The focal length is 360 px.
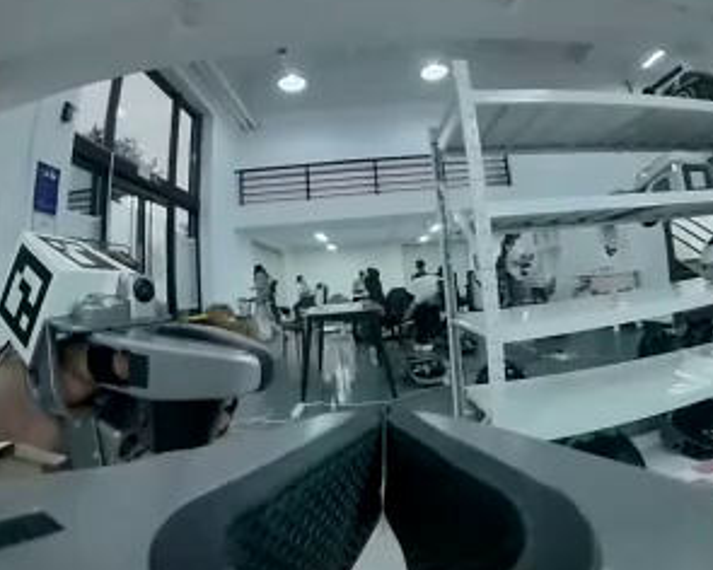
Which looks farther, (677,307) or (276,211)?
(276,211)

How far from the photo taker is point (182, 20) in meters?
1.624

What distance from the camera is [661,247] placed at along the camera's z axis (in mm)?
3410

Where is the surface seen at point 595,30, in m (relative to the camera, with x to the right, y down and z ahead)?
(1.513, -1.583, 1.692)

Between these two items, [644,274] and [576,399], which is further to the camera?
[644,274]

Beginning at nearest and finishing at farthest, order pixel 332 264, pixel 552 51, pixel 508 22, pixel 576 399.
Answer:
pixel 576 399
pixel 508 22
pixel 552 51
pixel 332 264

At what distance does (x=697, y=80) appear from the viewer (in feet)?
3.924

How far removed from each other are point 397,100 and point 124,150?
4331 millimetres

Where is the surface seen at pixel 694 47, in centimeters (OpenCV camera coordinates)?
(246.3, -166.0, 167.5)

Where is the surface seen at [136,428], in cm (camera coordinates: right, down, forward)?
(-15.1, 10.2, 23.2)

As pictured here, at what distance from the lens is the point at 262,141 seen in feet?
20.097

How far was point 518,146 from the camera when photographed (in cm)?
169.9

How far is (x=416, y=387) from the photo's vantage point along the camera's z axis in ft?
9.953

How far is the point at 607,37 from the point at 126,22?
316.0 cm

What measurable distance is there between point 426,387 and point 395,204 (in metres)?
3.453

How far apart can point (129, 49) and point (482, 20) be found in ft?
7.281

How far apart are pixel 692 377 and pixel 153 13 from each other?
11.520 feet

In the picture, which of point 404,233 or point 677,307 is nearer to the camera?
point 677,307

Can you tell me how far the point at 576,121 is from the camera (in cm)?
136.6

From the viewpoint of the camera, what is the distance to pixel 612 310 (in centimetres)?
116.1

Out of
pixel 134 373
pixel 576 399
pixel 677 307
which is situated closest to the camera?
pixel 134 373

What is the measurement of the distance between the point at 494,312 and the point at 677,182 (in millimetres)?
1140

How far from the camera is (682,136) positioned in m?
1.468
